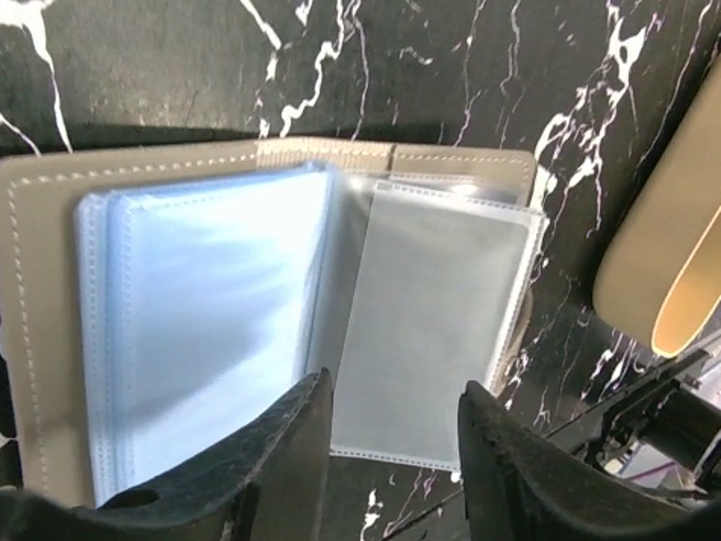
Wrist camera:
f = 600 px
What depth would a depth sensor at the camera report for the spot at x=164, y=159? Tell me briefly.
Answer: Approximately 132 millimetres.
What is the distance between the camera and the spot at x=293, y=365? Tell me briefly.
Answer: The spot at x=293, y=365 sits about 175 millimetres away.
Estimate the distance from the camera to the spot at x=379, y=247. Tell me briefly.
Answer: Somewhere near 173 millimetres.
